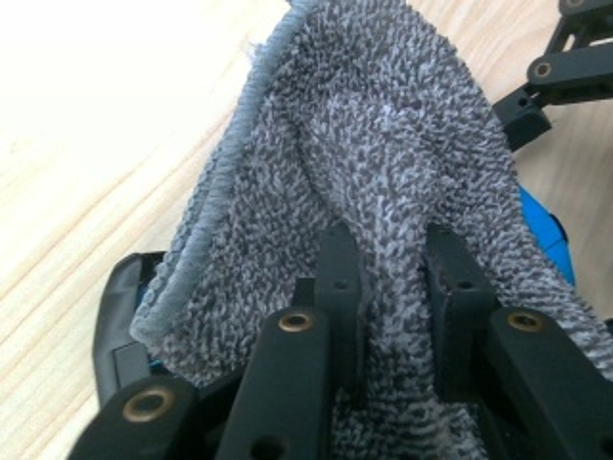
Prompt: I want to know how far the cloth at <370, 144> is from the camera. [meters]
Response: 0.090m

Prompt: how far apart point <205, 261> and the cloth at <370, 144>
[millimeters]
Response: 44mm

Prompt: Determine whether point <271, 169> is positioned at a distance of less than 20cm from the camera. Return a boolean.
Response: True

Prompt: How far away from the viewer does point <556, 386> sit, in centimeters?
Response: 5.0cm

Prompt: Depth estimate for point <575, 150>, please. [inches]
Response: 6.5in

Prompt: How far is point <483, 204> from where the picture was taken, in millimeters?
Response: 93mm

